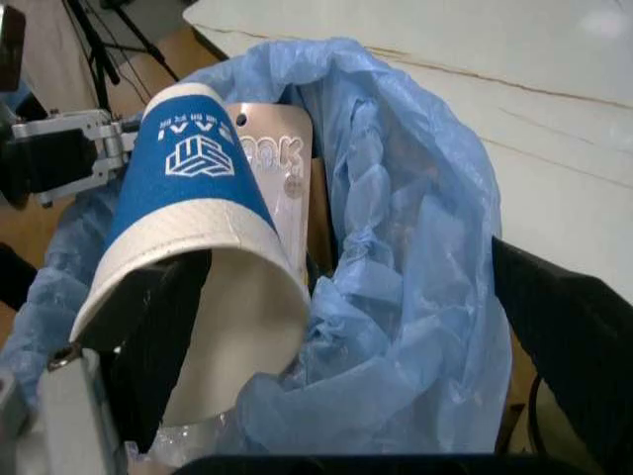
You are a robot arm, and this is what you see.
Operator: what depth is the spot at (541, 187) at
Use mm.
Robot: 345 mm
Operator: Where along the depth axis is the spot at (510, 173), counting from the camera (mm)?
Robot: 361 mm
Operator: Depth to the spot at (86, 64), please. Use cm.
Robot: 112.1 cm
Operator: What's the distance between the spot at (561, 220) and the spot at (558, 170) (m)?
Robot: 0.054 m
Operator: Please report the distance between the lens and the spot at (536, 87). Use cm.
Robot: 41.8 cm
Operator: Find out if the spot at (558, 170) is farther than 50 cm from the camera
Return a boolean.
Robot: False
